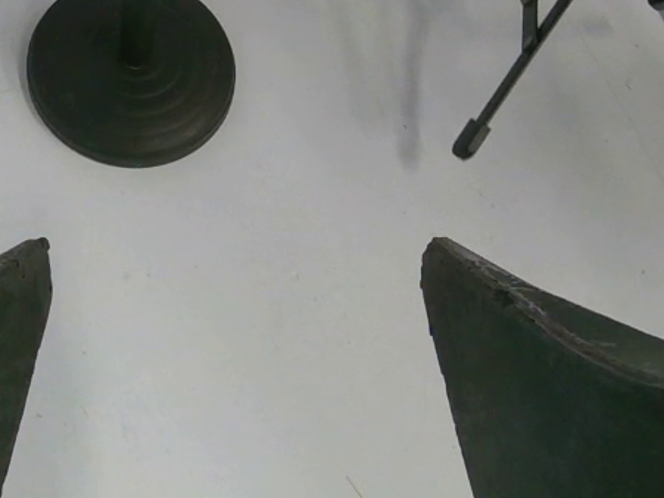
- the round-base stand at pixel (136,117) forward separation from the gripper tips along the gripper's pointing direction: 149 millimeters
- end effector lateral offset to the round-base stand: Left 53 millimeters
